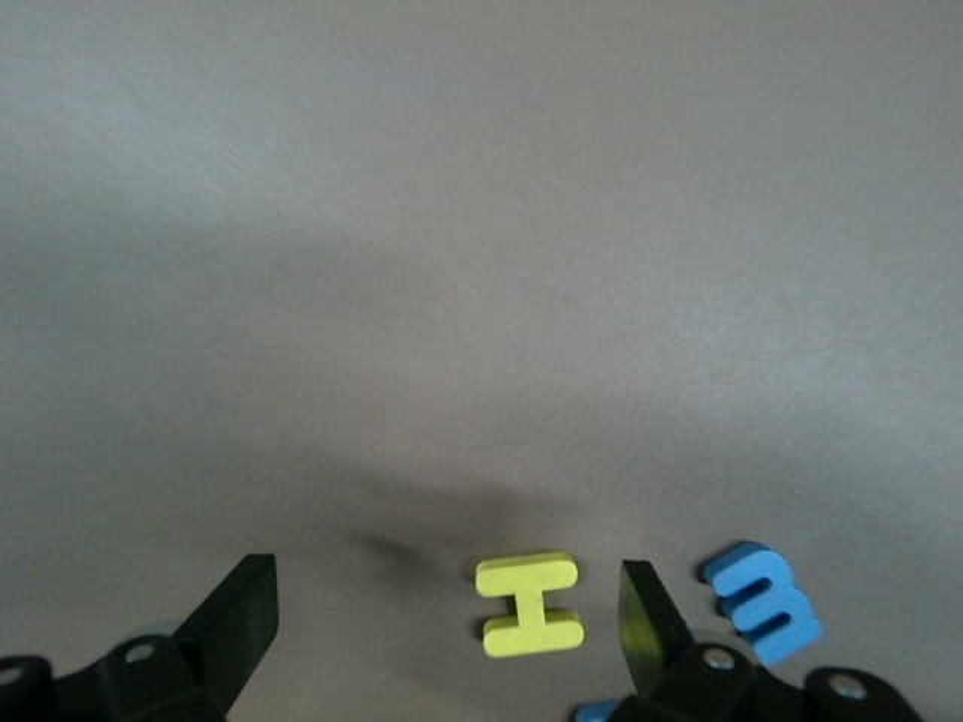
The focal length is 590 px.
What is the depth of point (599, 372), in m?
0.180
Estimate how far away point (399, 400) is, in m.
0.180
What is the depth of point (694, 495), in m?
0.186
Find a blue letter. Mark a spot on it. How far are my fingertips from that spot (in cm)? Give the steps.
Where the fingertips would meet: pixel (449, 587), depth ≈ 16.4 cm
Blue letter: pixel (760, 602), depth ≈ 18.3 cm
Ahead = object depth - fingertip depth = 18.3 - 16.4 = 1.9 cm
Right of the fingertips ≈ 9.7 cm
Down from the fingertips ≈ 1.2 cm
Total distance = √(ahead² + right² + down²) = √(1.9² + 9.7² + 1.2²) = 10.0 cm
